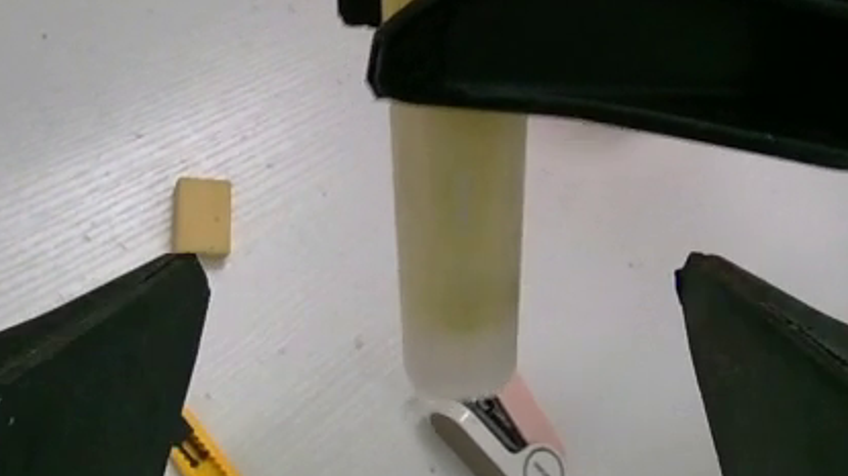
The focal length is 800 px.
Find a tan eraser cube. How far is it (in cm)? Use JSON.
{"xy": [203, 201], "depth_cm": 33.4}
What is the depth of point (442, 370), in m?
0.159
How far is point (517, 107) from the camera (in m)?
0.118
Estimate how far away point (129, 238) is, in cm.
32.5
